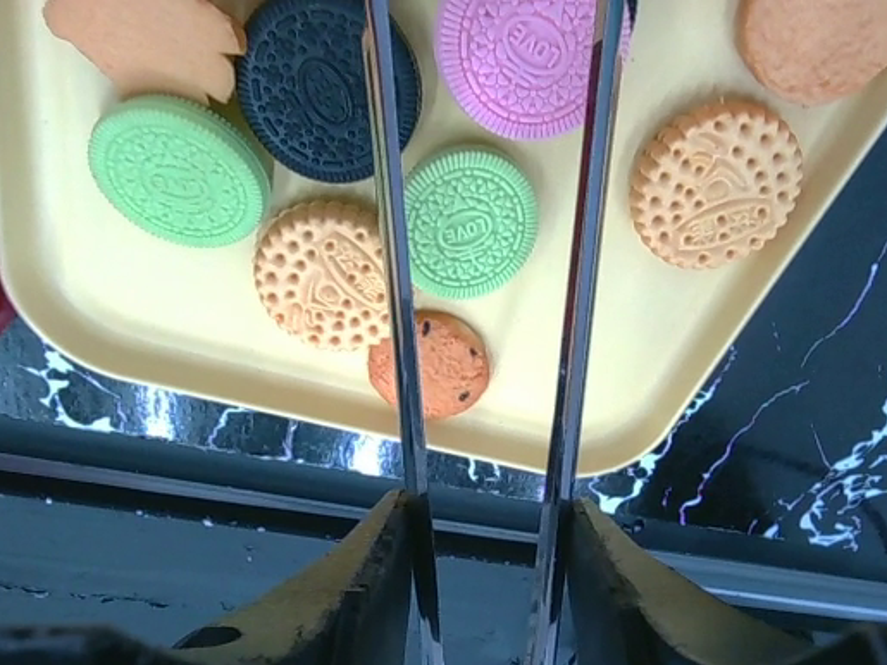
[request] Looking at this frame, how far are the fingertips from the yellow tray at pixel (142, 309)?
[reply] From the fingertips, the distance to the yellow tray comes to 14.2cm.
[request] From the wrist camera view, how far is the orange flower-shaped cookie at pixel (169, 47) from the fingertips?
[reply] Measured from the fingertips, the orange flower-shaped cookie at pixel (169, 47) is 12.9cm away.
[request] gripper axis vs the pink cookie at pixel (514, 55): inside 3cm? (Y/N)
[reply] N.
[request] What's the remaining forward stroke to the pink cookie at pixel (514, 55)?
[reply] Along where the gripper points, the separation between its tips and the pink cookie at pixel (514, 55) is 8.5cm.
